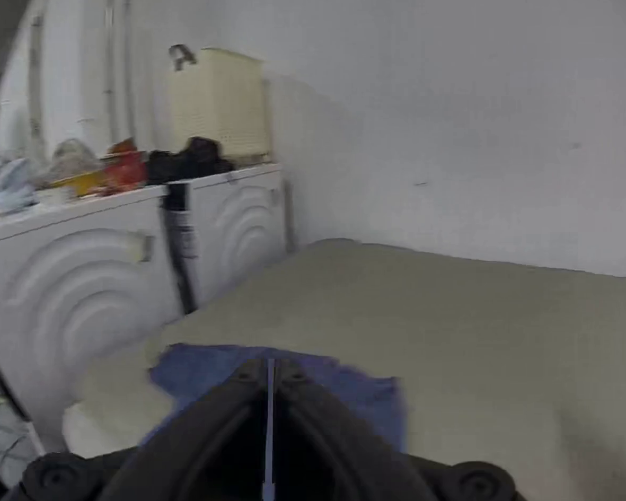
- What is the distance between the camera and pixel x=148, y=84? (Unit: metres) Return JSON.
- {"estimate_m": 1.380}
- How far off is pixel x=276, y=133 from whoever took this picture? (Unit: metres) Return JSON.
- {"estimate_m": 1.367}
- Estimate the distance from the camera to pixel x=60, y=300. (Unit: metres) Return JSON.
- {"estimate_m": 0.503}
- Is pixel x=84, y=403 nearer the camera than pixel x=147, y=232, or is it the reverse? Return JSON.
- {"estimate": "pixel x=84, y=403"}
- How distant is pixel x=101, y=290 from pixel x=148, y=84? (Unit: metres) Return JSON.
- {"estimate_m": 1.391}
- What's the camera depth reading for pixel x=132, y=237? (Unit: metres) Return JSON.
- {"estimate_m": 0.667}
